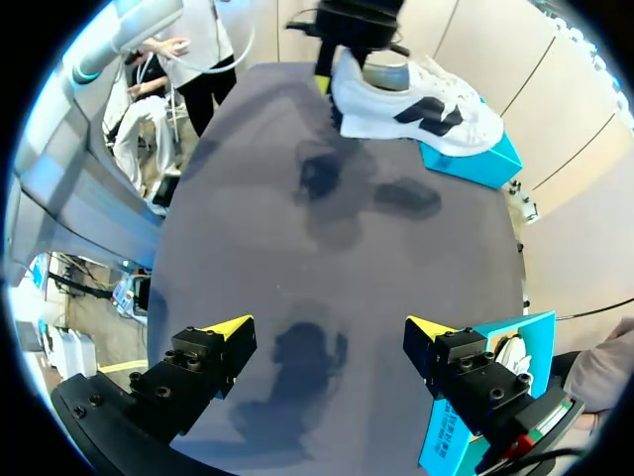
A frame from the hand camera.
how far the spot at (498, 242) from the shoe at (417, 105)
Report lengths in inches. roughly 18.7 inches
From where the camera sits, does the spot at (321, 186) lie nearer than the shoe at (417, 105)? no
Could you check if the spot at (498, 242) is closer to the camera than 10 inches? no
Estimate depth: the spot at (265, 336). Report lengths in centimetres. roughly 33.9 centimetres
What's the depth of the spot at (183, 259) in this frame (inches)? roughly 14.4 inches
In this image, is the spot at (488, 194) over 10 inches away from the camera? yes
